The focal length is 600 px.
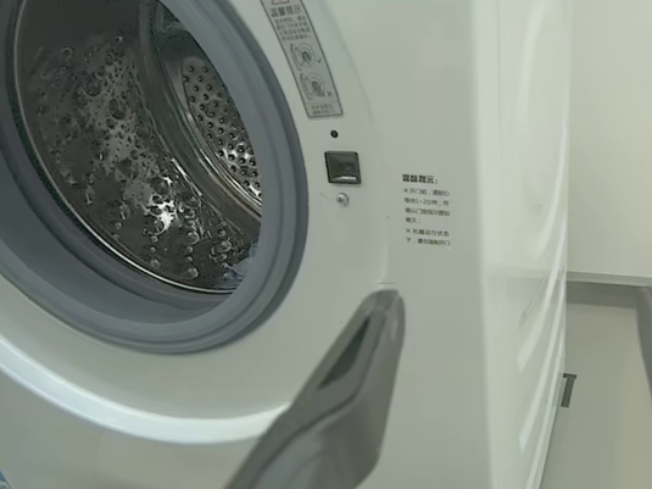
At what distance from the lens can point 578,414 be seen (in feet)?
2.683

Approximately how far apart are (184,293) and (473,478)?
0.294 m

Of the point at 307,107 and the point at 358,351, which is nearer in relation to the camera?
the point at 358,351

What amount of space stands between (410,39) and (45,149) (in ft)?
1.261

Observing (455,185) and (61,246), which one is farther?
(61,246)

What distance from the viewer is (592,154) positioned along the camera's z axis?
958 mm

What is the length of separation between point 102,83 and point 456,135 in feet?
1.256

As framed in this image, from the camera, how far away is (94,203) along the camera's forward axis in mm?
617

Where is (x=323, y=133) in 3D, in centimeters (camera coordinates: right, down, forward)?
(-0.1, -6.9, 39.7)

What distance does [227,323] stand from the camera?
1.622ft

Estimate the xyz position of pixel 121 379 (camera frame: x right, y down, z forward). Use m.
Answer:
(-0.175, 0.120, 0.579)

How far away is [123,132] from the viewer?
62.3cm

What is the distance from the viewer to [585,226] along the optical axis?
1007 millimetres

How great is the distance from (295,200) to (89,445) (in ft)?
1.123

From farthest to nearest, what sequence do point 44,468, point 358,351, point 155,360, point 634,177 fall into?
point 634,177 → point 44,468 → point 155,360 → point 358,351

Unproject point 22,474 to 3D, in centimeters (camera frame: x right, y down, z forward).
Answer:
(-30.3, 23.7, 68.4)

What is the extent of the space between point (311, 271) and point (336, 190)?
0.219 ft

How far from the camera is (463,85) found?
0.330 meters

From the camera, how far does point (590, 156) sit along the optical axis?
0.962 metres

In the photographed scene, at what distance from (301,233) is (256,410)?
0.575 feet

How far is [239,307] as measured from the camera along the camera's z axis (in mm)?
480

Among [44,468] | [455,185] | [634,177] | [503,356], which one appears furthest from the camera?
[634,177]

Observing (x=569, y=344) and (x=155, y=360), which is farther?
(x=569, y=344)
